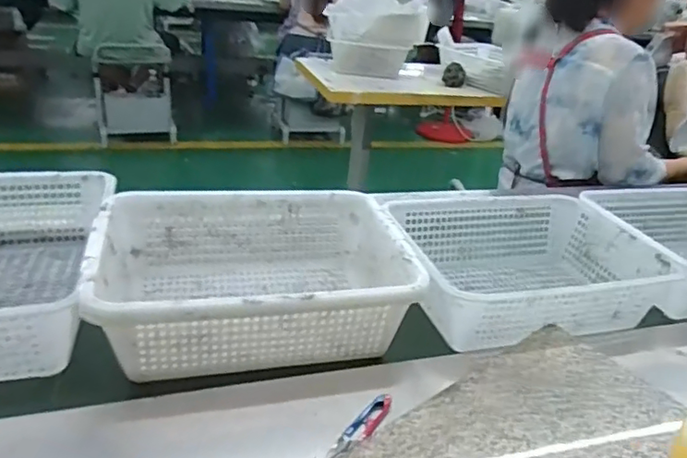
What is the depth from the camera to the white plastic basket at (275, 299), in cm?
79.0
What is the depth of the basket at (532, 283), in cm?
92.5
